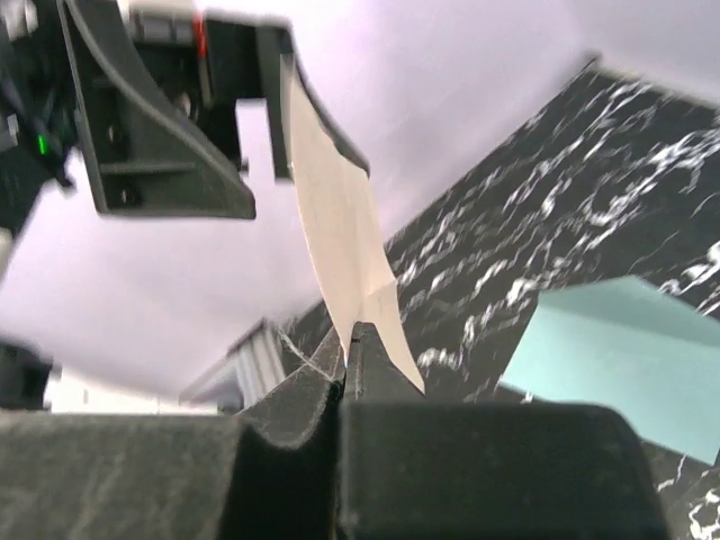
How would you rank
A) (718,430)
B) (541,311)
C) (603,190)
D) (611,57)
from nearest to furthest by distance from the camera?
(718,430) < (541,311) < (603,190) < (611,57)

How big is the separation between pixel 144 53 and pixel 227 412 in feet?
2.238

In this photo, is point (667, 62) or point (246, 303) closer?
point (667, 62)

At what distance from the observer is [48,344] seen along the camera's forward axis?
31.07 inches

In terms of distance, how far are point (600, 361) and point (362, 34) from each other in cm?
53.2

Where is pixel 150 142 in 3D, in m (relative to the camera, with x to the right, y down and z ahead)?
(-0.099, -0.060, 0.234)

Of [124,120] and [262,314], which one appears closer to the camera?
[124,120]

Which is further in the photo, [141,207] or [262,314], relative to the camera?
[262,314]

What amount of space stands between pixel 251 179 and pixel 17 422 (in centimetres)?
74.5

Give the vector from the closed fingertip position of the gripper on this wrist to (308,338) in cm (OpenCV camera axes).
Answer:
(-8.3, 9.5, 67.1)

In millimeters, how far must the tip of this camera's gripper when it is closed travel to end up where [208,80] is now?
208

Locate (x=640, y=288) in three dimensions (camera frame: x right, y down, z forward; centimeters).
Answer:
(30.4, 2.0, 51.4)

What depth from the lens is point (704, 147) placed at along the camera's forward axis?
585mm

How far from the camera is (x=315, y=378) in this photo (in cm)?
9.6

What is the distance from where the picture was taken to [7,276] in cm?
70.8

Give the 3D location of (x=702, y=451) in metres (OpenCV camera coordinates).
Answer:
(0.306, 0.162, 0.418)

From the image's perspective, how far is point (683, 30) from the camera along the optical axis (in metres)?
0.610

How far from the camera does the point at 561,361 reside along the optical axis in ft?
1.771

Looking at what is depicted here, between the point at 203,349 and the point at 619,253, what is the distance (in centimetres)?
70.0

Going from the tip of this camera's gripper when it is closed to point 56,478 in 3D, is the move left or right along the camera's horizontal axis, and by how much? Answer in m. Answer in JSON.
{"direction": "left", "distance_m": 0.017}

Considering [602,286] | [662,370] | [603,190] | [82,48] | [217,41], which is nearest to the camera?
[82,48]

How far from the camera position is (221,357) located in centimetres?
92.0

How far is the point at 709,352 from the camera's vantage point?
454 millimetres

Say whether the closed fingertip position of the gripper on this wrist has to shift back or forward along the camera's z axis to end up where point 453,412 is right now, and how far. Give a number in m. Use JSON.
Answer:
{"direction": "back", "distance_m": 0.117}

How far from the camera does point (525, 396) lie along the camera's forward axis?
0.542 metres

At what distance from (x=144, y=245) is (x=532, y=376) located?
585 millimetres

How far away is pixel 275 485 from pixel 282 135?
297 mm
